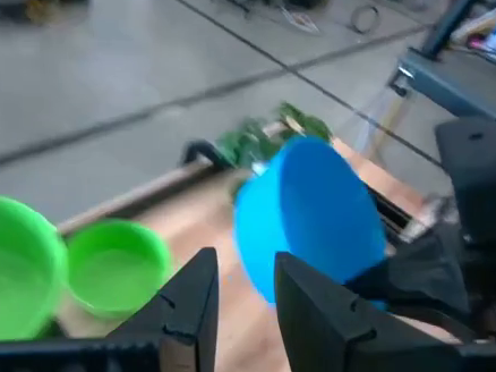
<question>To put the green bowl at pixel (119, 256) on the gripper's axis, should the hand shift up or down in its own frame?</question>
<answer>down</answer>
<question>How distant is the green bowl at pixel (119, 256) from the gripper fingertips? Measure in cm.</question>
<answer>38.0 cm</answer>
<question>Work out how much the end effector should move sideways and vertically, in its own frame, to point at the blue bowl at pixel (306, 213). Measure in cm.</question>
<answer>5.4 cm right and 4.5 cm down</answer>
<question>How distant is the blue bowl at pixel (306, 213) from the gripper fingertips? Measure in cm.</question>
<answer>16.9 cm</answer>
